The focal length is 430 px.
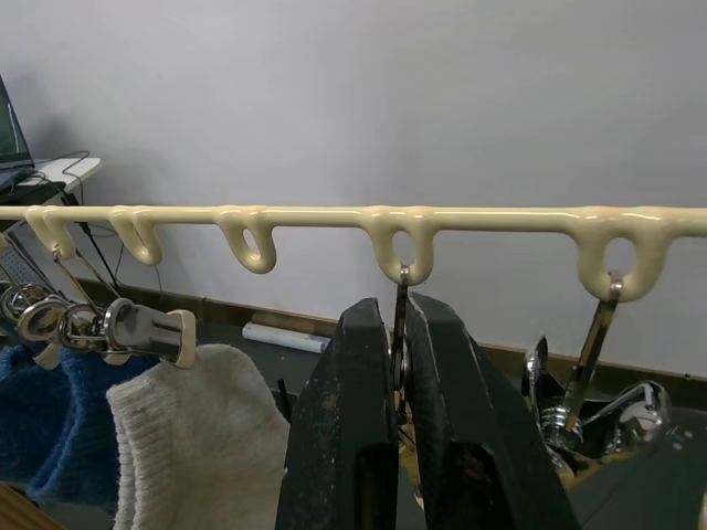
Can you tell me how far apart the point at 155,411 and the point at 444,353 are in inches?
3.86

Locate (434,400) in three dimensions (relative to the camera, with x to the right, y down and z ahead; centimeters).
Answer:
(1.3, 2.0, 6.8)

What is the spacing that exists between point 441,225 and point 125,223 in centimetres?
9.2

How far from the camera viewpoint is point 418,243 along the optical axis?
0.353ft

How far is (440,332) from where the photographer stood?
0.079m

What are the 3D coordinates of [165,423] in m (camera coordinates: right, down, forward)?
(-0.057, 0.046, 0.131)

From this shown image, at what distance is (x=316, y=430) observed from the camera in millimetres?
64

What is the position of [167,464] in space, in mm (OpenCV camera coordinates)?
(-57, 59, 131)

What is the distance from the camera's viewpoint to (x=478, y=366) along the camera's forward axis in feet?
0.236

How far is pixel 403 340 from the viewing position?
10.0 cm

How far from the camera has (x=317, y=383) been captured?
0.072 metres

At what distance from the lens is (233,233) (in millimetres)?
122

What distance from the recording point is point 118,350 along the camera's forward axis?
12.6 cm

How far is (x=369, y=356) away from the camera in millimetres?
74
